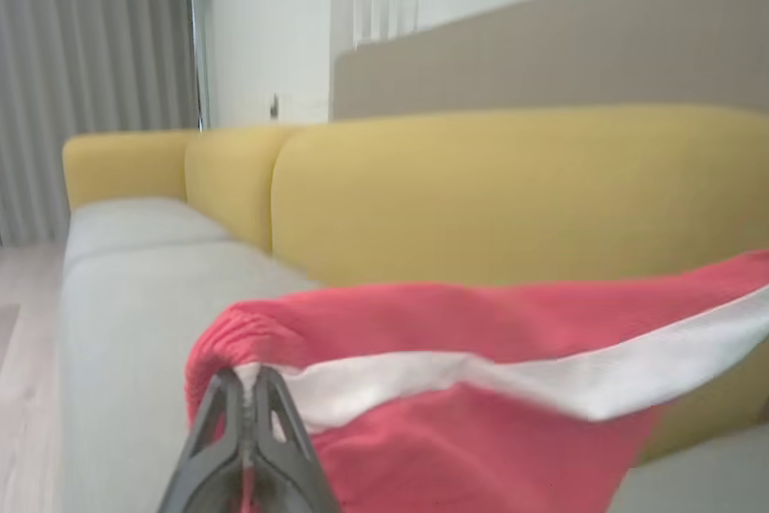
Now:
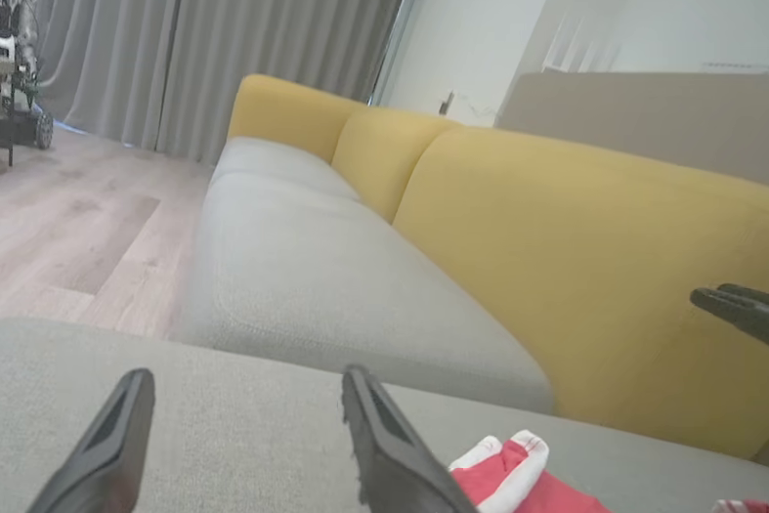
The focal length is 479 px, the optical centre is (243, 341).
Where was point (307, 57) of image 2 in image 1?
[121, 97]
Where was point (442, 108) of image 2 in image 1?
[272, 113]
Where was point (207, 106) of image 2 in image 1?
[39, 183]
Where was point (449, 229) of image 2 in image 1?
[335, 245]
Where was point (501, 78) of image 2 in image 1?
[318, 66]
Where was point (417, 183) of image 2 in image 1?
[280, 202]
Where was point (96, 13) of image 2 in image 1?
out of view
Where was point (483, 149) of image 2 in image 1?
[334, 150]
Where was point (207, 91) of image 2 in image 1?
[33, 167]
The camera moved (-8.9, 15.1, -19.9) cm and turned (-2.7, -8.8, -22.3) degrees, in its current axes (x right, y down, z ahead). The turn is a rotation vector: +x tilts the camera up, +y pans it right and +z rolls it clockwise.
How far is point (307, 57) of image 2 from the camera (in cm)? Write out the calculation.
Match in image 1: (121, 97)
Lens distortion: small
Without the rotation = (121, 97) rotated by (2.7, 8.8, 22.3) degrees = (299, 57)
Disparity in x = 299 − 307 = -8 px, too small to triangulate
Estimated depth ≈ 336.8 cm
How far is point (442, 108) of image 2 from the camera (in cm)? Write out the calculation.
Match in image 1: (272, 113)
Lens distortion: small
Without the rotation = (272, 113) rotated by (2.7, 8.8, 22.3) degrees = (442, 121)
Disparity in y = 121 − 108 = 13 px
Pixels from centre = 121 − 341 = -220 px
Depth = (focal length × move down − pixels from centre × move ahead) ÷ disparity = (479 × 15.1 − (-220) × (-19.9)) ÷ 13 = (7232.9 − 4378) ÷ 13 = 2854.9 ÷ 13 = 219.6 cm
